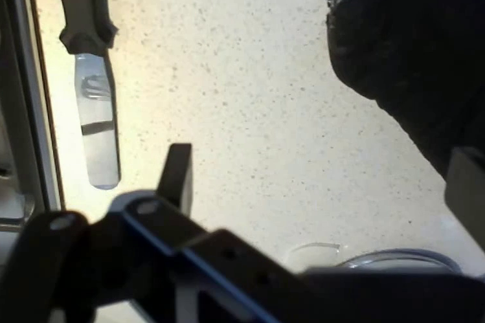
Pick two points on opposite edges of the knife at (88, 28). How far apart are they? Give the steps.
Actual size ≈ 3.4 cm
Endpoints: (61, 32), (113, 26)
Size in pixels = √((113 − 61)² + (32 − 26)²) = 52 px
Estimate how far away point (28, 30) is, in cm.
32.2
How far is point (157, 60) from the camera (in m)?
0.357
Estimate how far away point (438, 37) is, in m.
0.302
